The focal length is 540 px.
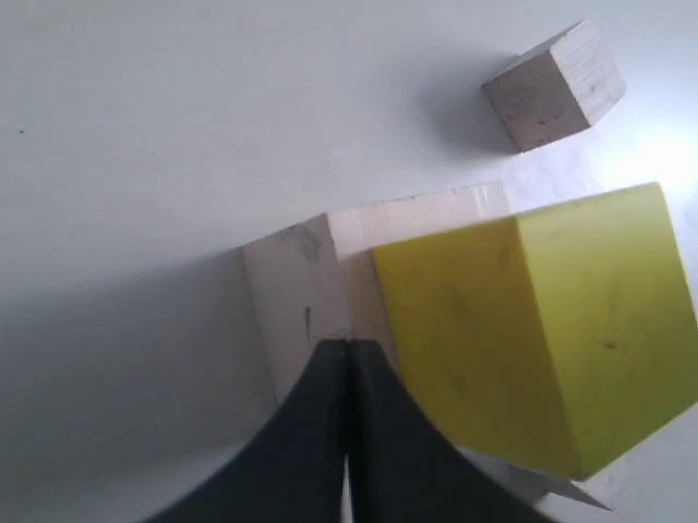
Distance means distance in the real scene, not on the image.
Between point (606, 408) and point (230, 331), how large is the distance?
14.6 cm

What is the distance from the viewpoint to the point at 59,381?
18.9 cm

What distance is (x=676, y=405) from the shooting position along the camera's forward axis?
5.39 inches

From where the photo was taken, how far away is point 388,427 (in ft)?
0.27

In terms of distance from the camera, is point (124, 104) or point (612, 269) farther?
point (124, 104)

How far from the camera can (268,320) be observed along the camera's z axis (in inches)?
8.67

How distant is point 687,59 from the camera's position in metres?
0.46

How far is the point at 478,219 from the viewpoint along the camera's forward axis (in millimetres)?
197

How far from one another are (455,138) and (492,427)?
0.20m

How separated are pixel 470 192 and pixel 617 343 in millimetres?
81

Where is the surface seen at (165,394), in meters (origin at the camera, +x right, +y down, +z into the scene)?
(-0.069, 0.060, 0.206)

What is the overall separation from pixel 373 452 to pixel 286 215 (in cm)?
17.7

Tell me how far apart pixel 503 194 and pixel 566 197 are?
6.50 inches

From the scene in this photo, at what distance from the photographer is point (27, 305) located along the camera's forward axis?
0.19 metres

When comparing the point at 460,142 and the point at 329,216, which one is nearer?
the point at 329,216

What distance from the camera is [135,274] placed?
208 mm

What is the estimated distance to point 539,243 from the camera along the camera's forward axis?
0.400ft

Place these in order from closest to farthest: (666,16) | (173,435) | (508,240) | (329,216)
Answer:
(508,240)
(329,216)
(173,435)
(666,16)

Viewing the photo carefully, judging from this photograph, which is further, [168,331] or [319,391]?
[168,331]

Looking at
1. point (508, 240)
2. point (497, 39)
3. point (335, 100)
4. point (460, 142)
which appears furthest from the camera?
point (497, 39)

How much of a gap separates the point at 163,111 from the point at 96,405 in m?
0.12

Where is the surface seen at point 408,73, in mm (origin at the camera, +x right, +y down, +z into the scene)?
(34, -90, 295)

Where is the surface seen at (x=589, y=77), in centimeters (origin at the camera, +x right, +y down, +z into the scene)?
(13.3, -8.7, 29.7)
